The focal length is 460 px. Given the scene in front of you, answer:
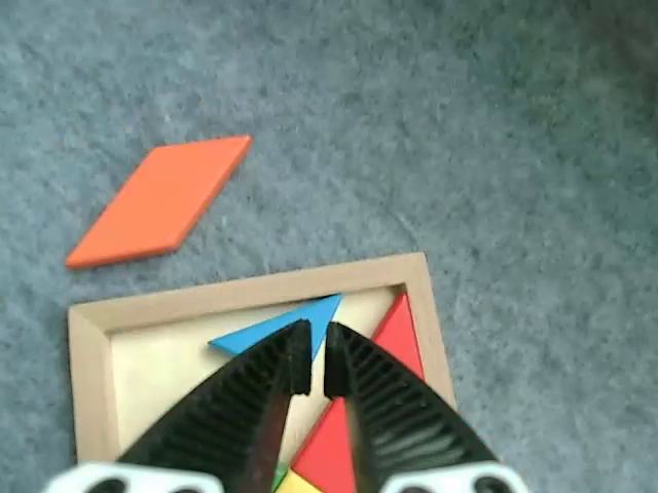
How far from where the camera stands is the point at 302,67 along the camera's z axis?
188mm

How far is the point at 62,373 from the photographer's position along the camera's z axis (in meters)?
0.152

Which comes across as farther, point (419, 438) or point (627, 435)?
point (627, 435)

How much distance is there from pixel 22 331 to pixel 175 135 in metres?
0.085

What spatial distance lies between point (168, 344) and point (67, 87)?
0.337 feet

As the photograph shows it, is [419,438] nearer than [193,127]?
Yes

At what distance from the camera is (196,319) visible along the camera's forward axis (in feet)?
0.523

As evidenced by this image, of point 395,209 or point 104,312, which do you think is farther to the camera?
point 395,209

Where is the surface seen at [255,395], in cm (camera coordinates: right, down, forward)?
(-1.7, 3.0, 9.5)

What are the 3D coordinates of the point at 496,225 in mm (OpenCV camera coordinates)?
(62, -9, 187)

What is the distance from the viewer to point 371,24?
19.8 centimetres

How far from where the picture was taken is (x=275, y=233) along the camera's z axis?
0.172m

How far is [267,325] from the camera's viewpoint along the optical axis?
0.526 ft

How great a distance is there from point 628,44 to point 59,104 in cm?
24.6

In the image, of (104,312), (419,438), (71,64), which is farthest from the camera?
(71,64)

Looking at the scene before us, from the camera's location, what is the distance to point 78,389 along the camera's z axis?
14.3cm

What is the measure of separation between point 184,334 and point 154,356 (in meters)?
0.012

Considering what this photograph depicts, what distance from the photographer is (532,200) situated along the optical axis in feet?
0.630

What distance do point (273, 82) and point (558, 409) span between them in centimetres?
16.6

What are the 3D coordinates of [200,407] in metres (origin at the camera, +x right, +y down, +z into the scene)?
(-0.027, 0.031, 0.090)

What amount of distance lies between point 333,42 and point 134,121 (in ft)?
0.280

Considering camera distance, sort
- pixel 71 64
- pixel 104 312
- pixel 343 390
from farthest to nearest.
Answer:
pixel 71 64, pixel 104 312, pixel 343 390

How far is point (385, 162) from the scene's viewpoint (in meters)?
0.185
